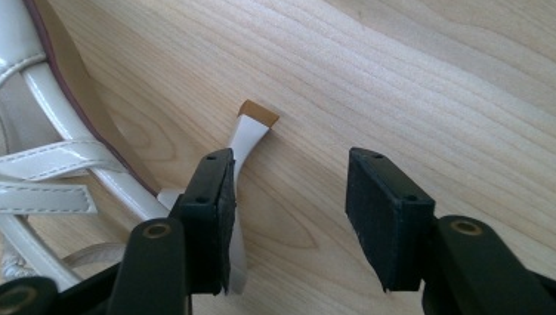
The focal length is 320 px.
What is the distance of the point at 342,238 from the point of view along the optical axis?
5.83 inches

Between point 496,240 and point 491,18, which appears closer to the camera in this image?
point 496,240

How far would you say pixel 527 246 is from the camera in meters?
0.148

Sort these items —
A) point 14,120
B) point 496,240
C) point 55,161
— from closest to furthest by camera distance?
1. point 496,240
2. point 55,161
3. point 14,120

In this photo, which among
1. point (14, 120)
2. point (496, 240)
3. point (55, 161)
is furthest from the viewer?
point (14, 120)

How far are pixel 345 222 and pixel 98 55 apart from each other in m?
0.142

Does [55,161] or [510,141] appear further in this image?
[510,141]

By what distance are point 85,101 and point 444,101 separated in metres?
0.148

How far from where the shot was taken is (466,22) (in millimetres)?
152

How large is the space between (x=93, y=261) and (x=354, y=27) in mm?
150

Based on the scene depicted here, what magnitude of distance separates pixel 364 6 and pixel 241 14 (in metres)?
0.058

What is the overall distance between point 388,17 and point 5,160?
158mm

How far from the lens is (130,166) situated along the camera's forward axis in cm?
10.0

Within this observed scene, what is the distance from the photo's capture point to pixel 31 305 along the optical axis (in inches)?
2.01

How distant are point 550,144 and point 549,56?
4.0 centimetres

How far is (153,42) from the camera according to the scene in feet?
0.497

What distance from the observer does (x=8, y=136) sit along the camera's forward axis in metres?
0.135

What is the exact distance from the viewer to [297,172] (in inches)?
5.87

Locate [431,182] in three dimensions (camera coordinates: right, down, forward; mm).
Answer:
(69, 11, 149)

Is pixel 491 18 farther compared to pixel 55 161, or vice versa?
pixel 491 18

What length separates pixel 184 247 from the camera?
0.208ft

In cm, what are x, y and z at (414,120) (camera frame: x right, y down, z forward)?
(6.3, -1.7, 15.0)

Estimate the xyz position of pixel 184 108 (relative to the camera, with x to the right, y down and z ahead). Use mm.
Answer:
(-45, -23, 150)
